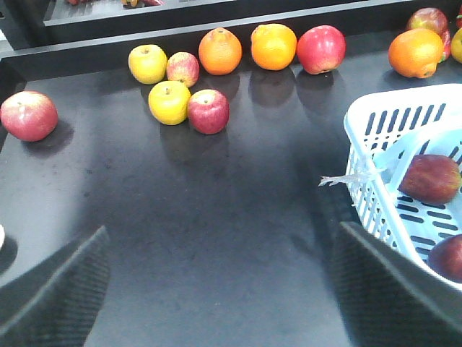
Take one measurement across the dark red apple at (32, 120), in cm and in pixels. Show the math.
Real size ≈ 8.7 cm
Edges: (15, 94), (43, 137)
Size in pixels = √((43 - 15)² + (137 - 94)²) = 51 px
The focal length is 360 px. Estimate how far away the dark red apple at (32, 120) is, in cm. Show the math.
Distance from the camera = focal length · real size / size in pixels = 360 · 8.7 / 51 = 61.4 cm
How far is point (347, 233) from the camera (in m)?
0.113
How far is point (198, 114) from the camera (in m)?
0.611
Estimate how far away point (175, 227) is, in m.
0.537
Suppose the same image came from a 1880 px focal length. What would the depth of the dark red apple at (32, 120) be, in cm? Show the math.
Distance from the camera = focal length · real size / size in pixels = 1880 · 8.7 / 51 = 320.7 cm
